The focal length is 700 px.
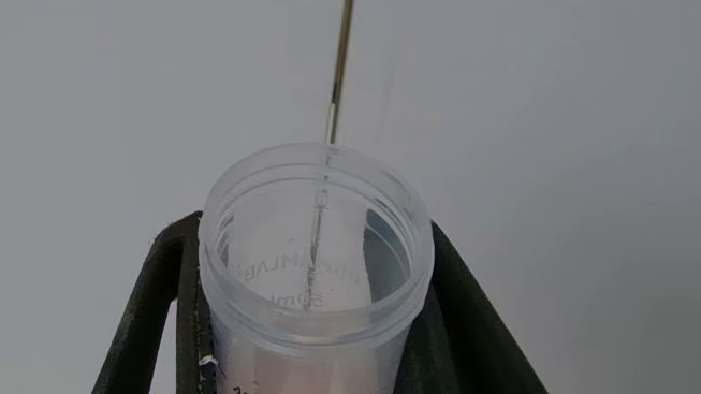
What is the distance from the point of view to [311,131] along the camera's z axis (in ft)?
0.97

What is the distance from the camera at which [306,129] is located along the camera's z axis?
0.966 ft

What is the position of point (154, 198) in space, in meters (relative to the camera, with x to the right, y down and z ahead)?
(-0.089, 0.000, 0.307)

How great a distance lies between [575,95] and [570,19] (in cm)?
3.0

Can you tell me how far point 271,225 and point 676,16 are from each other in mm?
219

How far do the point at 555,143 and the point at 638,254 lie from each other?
0.07 meters

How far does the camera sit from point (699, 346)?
0.37 meters

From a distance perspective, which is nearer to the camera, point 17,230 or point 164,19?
point 164,19

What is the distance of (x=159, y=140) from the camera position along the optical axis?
29.3cm

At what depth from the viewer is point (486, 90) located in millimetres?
291

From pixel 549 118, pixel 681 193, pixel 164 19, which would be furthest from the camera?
pixel 681 193

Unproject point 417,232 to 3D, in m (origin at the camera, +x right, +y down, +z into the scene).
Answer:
(0.009, 0.005, 0.107)

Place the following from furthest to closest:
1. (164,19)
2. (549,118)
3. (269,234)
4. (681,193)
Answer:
1. (681,193)
2. (549,118)
3. (164,19)
4. (269,234)

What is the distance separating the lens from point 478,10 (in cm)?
27.5

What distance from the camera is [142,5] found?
0.27m

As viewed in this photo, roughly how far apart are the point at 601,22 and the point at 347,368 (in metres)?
0.22

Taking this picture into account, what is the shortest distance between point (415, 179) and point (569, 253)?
0.08 m

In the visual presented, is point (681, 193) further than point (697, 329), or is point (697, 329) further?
point (697, 329)

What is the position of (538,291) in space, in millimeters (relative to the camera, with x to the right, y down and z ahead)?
(87, 45, 344)

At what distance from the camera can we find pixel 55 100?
28.2 cm

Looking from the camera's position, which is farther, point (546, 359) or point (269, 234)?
point (546, 359)

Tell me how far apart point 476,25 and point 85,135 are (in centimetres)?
16.3

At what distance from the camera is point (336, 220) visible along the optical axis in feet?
0.39
